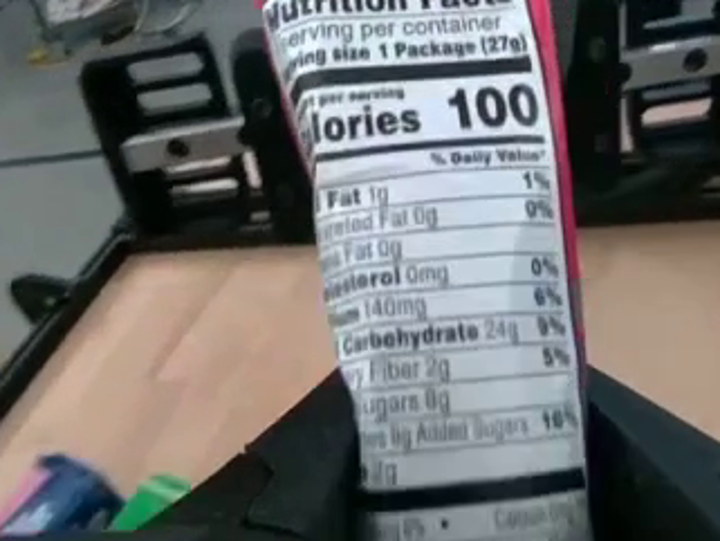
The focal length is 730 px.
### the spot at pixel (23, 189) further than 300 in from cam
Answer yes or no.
No

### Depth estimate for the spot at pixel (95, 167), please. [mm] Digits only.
3149

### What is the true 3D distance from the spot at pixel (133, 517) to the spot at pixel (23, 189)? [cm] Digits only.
319.8

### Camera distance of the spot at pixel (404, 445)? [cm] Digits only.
8.5

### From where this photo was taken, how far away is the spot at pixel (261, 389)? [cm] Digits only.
52.8

